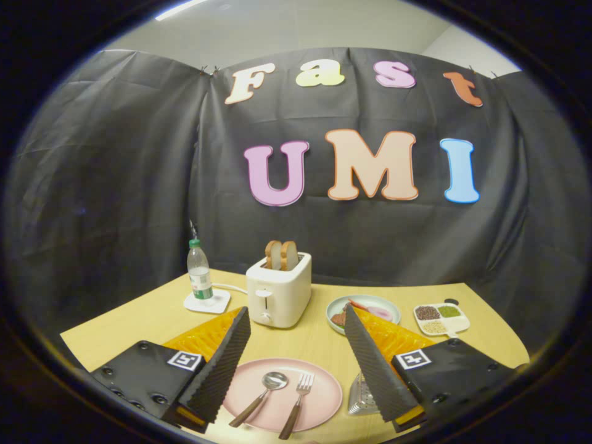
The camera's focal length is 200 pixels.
<question>Point to a divided tray. Answer "N/A" if you can't see it.</question>
<answer>442,319</answer>
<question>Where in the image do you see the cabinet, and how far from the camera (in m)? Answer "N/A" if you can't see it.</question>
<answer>N/A</answer>
<question>quick q: point 428,216 under 0.4 m from the cam? Yes or no?</question>
<answer>no</answer>
